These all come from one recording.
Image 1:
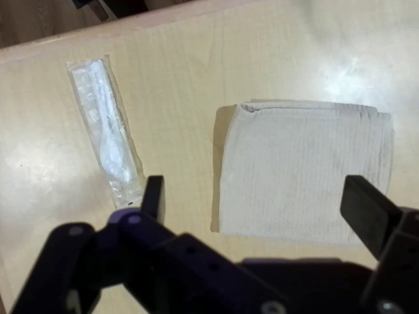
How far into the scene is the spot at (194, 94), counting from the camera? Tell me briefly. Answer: Around 44.8 centimeters.
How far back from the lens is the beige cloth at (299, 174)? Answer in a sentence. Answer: The beige cloth at (299, 174) sits about 45.5 centimeters away.
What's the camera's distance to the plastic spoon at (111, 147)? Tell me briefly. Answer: Close to 43.5 centimeters.
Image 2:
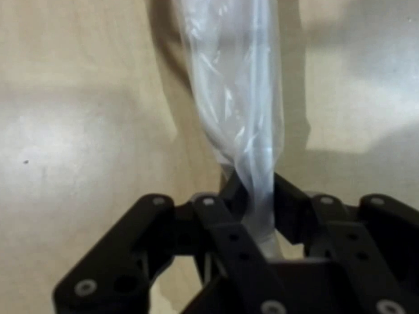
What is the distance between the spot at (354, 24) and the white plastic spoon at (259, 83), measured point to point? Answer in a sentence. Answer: I'd say 7.1 centimeters.
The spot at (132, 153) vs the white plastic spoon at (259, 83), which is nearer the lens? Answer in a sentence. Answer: It's the white plastic spoon at (259, 83).
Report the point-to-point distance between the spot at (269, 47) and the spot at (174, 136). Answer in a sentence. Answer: The distance is about 7.1 centimeters.
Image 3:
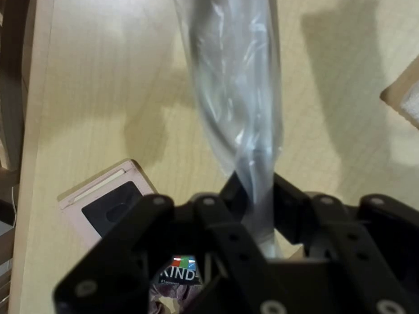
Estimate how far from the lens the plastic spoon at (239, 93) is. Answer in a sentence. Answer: Its depth is about 15.0 centimeters.
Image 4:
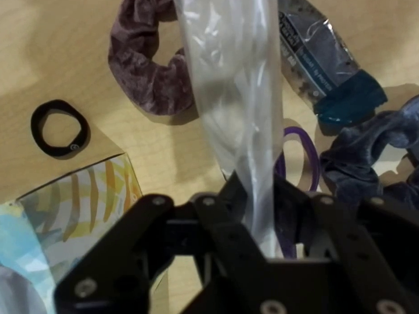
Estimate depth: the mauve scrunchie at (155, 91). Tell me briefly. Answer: Roughly 24.7 centimeters from the viewpoint.
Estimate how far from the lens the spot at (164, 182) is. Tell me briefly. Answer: 28.1 centimeters, roughly.
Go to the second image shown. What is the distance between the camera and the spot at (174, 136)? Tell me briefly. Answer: 18.9 centimeters, roughly.
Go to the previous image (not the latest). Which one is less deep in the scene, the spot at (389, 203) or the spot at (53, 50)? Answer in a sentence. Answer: I'd say the spot at (389, 203).
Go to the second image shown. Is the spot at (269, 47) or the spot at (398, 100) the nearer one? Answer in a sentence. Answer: The spot at (269, 47) is closer.
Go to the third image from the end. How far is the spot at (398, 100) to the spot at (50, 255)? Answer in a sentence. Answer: They're about 22.3 centimeters apart.
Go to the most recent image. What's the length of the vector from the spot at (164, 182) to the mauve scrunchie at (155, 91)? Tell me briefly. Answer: Somewhere around 7.9 centimeters.
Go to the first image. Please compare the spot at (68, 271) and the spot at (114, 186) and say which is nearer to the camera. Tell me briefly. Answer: The spot at (68, 271), it seems.
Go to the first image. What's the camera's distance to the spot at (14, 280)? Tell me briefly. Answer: 46.9 centimeters, roughly.
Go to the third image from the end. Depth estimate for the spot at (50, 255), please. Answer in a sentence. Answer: It's 20.3 centimeters away.
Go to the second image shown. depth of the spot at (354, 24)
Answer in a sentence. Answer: The spot at (354, 24) sits about 17.9 centimeters away.
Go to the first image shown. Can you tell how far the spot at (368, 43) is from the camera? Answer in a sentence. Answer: It's 45.0 centimeters away.
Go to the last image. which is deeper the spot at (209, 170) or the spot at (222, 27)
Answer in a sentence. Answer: I'd go with the spot at (209, 170).
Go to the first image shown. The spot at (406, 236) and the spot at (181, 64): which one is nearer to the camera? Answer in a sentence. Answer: The spot at (406, 236) is in front.
